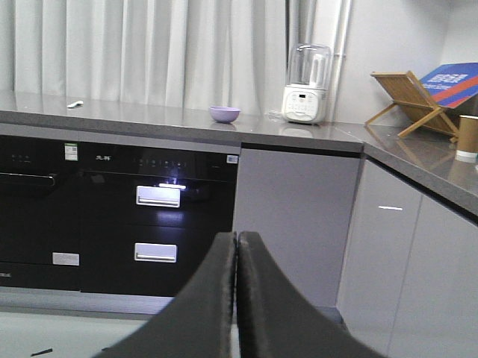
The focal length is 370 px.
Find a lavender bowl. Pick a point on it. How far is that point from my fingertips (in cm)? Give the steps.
Where the fingertips would meet: pixel (238, 259), depth ≈ 12.0 cm
Lavender bowl: pixel (225, 113), depth ≈ 149.5 cm
Ahead = object depth - fingertip depth = 149.5 - 12.0 = 137.5 cm
Right of the fingertips ≈ -5.3 cm
Down from the fingertips ≈ -24.7 cm
Distance = √(ahead² + right² + down²) = √(137.5² + (-5.3)² + (-24.7)²) = 139.8 cm
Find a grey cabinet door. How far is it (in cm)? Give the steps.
Position in the image: (299, 224)
Opposite edges: (235, 217), (347, 233)
Size in the image = √((347 - 235)² + (233 - 217)²) = 113 px
Real size ≈ 46.2 cm
Depth = focal length × real size / size in the image = 370 × 46.2 / 113 = 151.3 cm
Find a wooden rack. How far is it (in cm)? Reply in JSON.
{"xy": [411, 98], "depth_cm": 165.9}
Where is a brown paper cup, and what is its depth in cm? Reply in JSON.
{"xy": [468, 136], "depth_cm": 125.6}
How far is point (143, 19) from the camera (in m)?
1.878
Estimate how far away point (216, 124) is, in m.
1.476
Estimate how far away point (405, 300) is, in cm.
104.4
